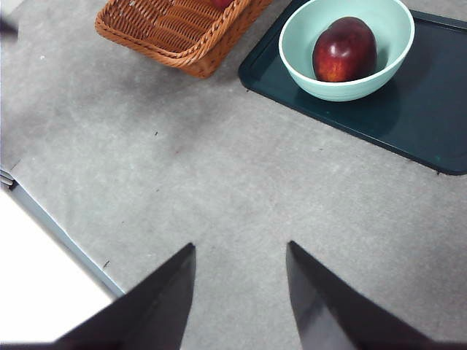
Of the two objects the teal bowl at (390, 20) and the red apple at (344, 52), which is at the smaller distance from the gripper's fingertips? Answer: the red apple
Answer right or left: which side of the gripper is the dark tray at (414, 117) on in the image? Answer: right
Say whether the dark tray at (414, 117) appears up or down from the teal bowl at (390, 20) in the image. Answer: down
